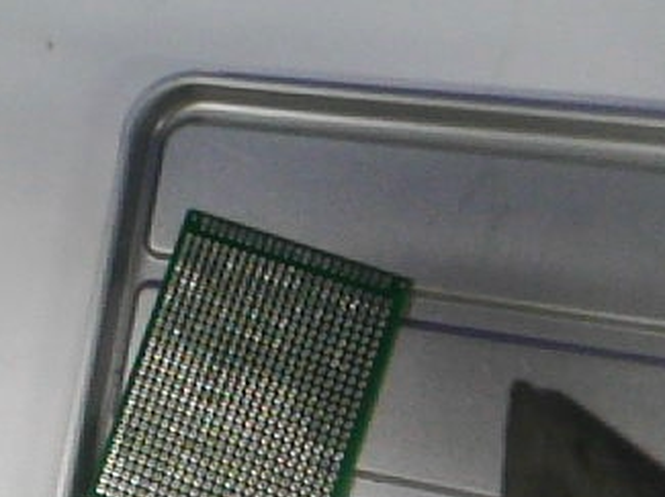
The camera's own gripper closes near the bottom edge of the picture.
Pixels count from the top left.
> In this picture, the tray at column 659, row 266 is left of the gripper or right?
right
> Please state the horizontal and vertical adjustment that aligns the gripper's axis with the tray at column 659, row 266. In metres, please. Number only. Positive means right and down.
0.100, 0.025
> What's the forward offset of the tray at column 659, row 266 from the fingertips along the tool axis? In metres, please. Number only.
0.117
